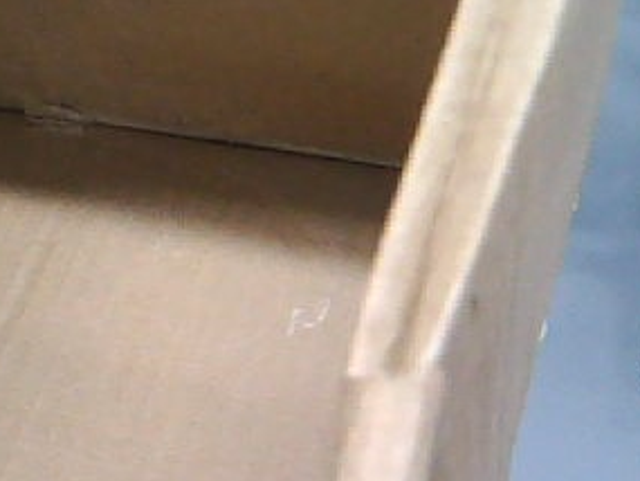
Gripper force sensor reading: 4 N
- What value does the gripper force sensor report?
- 4 N.
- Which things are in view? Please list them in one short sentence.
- A brown box with a small pale scrap inside it and a blue surface are in view.
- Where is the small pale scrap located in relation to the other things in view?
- In the brown box.
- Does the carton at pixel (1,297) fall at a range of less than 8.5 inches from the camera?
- Nope.
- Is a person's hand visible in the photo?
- No, it is not.
